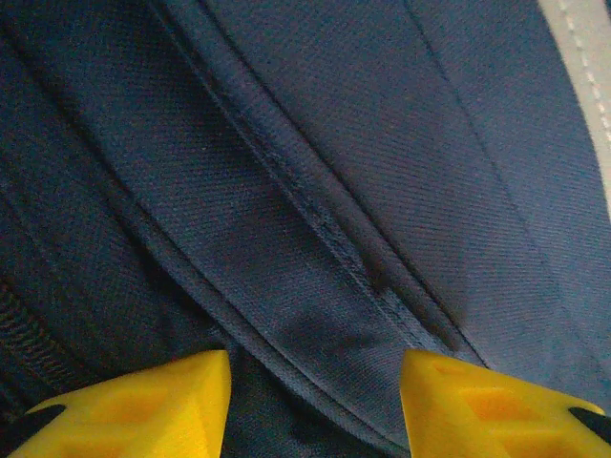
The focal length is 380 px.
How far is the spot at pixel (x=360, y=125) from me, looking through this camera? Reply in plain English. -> The camera is separated from the spot at pixel (x=360, y=125) by 8.9 cm.
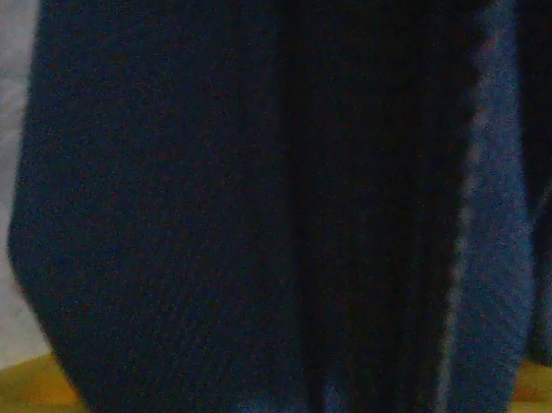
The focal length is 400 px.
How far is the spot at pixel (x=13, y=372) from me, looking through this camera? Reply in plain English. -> The camera is separated from the spot at pixel (x=13, y=372) by 6.7 cm.
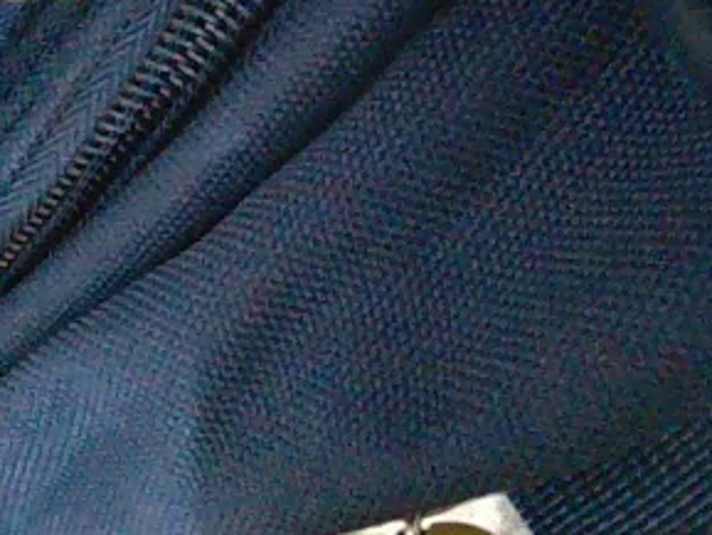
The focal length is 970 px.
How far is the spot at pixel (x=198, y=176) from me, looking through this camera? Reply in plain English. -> The camera is separated from the spot at pixel (x=198, y=176) by 8.0 cm.
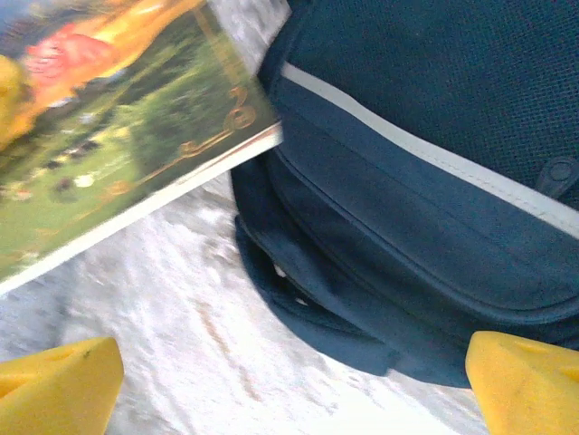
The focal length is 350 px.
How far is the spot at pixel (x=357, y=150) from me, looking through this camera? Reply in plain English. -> The camera is separated from the spot at pixel (x=357, y=150) by 20.1 cm.
